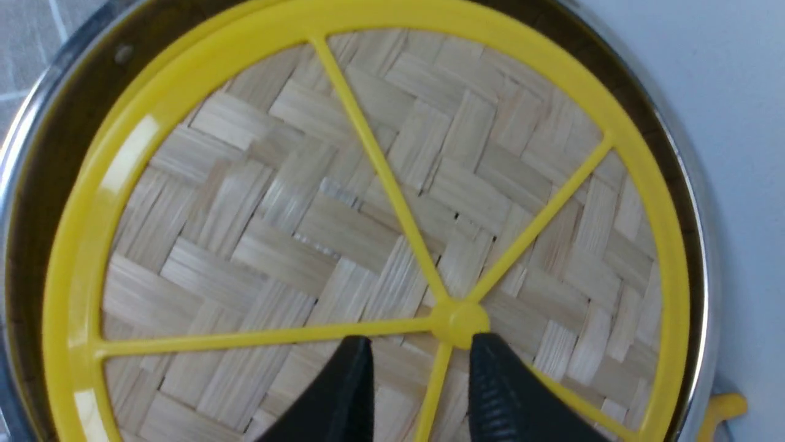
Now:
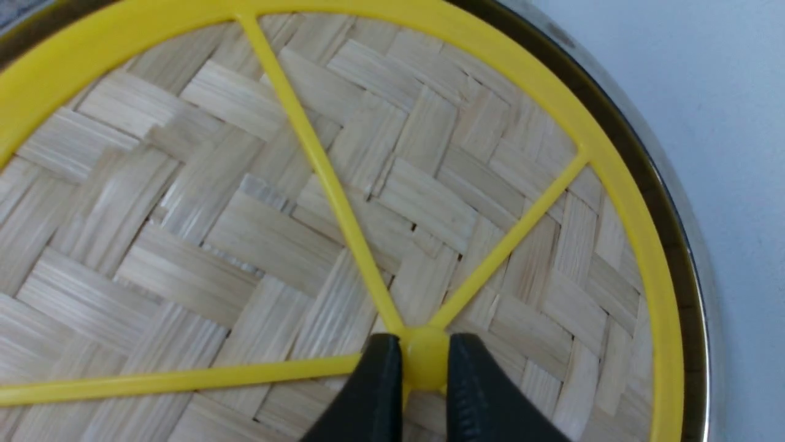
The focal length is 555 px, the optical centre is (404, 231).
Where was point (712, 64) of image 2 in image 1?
out of view
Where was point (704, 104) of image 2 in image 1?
[693, 36]
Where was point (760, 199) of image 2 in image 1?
[744, 120]
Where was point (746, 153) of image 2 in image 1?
[731, 79]
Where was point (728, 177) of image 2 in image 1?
[716, 102]
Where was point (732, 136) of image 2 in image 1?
[718, 64]
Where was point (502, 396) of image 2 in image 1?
on the gripper
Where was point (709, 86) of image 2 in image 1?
[697, 20]
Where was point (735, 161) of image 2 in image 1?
[722, 87]
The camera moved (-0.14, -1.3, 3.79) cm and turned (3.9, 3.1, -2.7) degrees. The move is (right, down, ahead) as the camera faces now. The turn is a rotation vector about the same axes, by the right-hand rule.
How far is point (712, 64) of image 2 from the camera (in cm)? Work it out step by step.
In image 1: out of view, so can't triangulate
Depth ≈ 22.2 cm
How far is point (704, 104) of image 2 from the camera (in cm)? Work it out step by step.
In image 1: (693, 36)
Lens distortion: small
Without the rotation = (693, 36) rotated by (-3.9, -3.1, 2.7) degrees = (658, 94)
Disparity in x = 658 - 704 = -46 px
Pixels from centre = 658 - 404 = 254 px
Depth = (focal length × move right - pixels from centre × move ahead) / disparity = (555 × (-0.14) - 254 × 3.79) / (-46) = (-77.7 - 962.66) / (-46) = -1040.36 / (-46) = 22.6 cm
